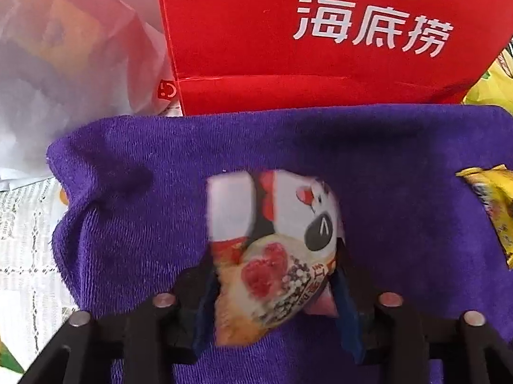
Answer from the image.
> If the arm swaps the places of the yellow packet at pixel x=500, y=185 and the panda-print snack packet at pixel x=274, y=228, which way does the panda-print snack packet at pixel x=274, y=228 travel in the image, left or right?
right
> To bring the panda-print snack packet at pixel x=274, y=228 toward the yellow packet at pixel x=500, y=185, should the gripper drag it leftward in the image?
no
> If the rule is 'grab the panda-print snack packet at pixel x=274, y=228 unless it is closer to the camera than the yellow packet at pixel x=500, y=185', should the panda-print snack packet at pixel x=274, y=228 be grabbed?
no
